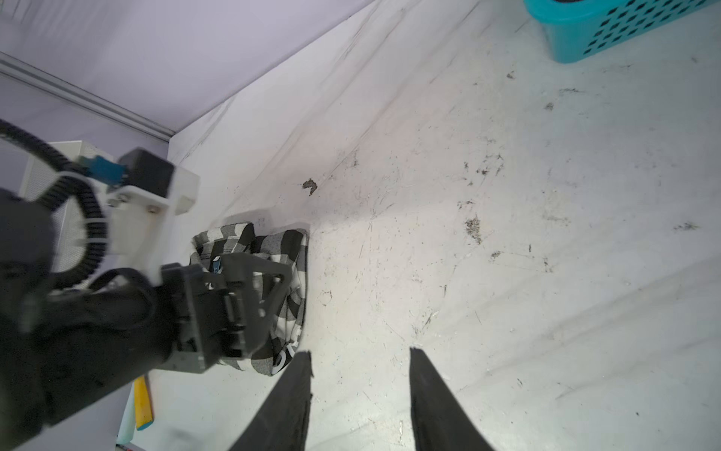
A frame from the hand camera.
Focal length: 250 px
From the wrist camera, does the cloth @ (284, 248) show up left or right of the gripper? left
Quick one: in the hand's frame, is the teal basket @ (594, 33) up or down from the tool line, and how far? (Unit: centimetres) 12.3 centimetres up
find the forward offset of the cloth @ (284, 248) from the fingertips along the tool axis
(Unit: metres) 0.258 metres
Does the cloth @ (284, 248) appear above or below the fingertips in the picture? above
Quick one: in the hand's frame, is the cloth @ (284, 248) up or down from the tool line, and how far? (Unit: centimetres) 11.8 centimetres down
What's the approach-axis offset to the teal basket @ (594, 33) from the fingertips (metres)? 0.198 metres
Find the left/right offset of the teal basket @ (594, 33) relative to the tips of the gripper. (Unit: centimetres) 20.8 centimetres to the right
